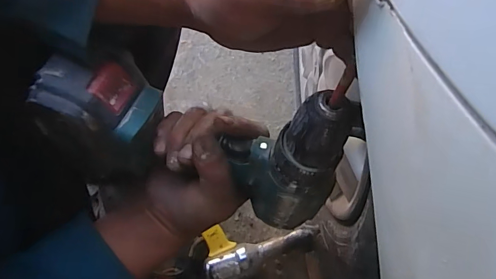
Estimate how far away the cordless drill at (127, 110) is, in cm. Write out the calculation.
Endpoints: (30, 110), (365, 134)
Actual size ~ 26.0 cm
Size in the image = sqrt((365 - 30)**2 + (134 - 110)**2) = 336 px
Focal length ~ 410 px
Distance = focal length * actual size / size in the image = 410 * 26.0 / 336 = 31.7 cm
